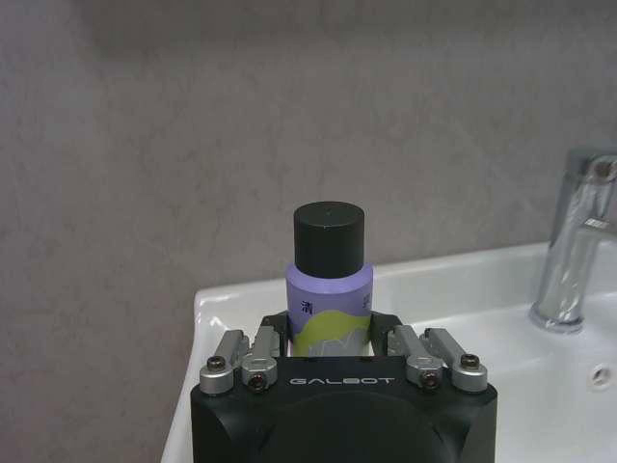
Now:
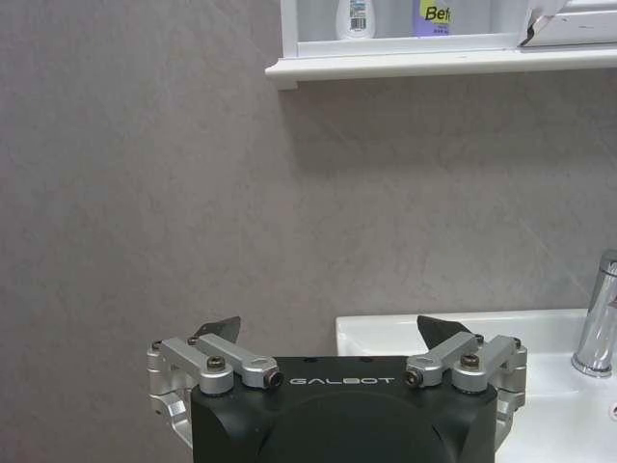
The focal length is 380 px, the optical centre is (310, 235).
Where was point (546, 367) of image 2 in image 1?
[499, 328]
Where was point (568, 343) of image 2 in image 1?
[523, 292]
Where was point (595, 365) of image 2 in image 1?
[561, 317]
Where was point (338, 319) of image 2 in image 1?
[200, 294]
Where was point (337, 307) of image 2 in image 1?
[197, 275]
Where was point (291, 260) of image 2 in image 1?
[112, 209]
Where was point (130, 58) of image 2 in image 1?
out of view
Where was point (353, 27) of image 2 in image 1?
out of view
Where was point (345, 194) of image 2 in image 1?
[181, 90]
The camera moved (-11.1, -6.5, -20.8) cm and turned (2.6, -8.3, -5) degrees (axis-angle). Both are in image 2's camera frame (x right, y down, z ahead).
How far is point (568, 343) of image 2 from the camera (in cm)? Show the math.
In image 1: (523, 292)
Lens distortion: small
Without the rotation = (523, 292) rotated by (-2.6, 8.3, 5) degrees = (597, 339)
Parallax in x = 597 - 568 = 29 px
Pixels from centre = 597 - 310 = 287 px
Depth = (focal length · move right - pixels from centre · move ahead) / parallax = (380 · (-11.1) - 287 · (-20.8)) / 29 = (-4218 - (-5969.6)) / 29 = 1751.6 / 29 = 60.4 cm
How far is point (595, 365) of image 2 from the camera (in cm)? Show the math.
In image 1: (561, 317)
Lens distortion: small
Without the rotation = (561, 317) rotated by (-2.6, 8.3, 5) degrees = (643, 373)
Parallax in x = 643 - 595 = 48 px
Pixels from centre = 643 - 310 = 333 px
Depth = (focal length · move right - pixels from centre · move ahead) / parallax = (380 · (-11.1) - 333 · (-20.8)) / 48 = (-4218 - (-6926.4)) / 48 = 2708.4 / 48 = 56.4 cm
